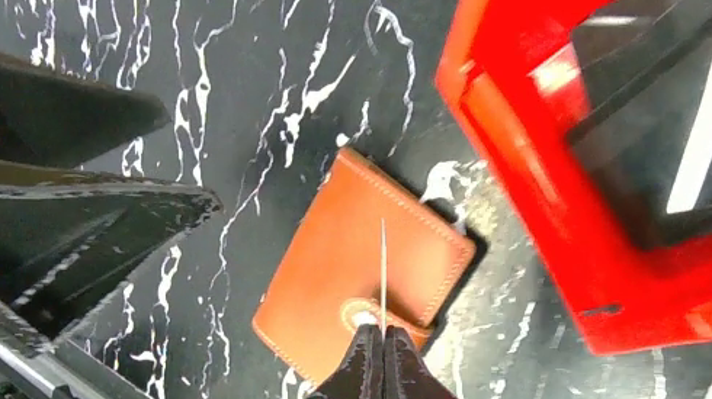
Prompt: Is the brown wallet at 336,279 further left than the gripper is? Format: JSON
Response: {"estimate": true}

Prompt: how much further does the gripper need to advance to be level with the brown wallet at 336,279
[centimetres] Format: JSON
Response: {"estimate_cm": 9.0}

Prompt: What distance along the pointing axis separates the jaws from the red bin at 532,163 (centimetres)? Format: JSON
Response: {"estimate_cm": 6.8}

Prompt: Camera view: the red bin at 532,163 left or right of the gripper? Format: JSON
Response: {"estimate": "right"}

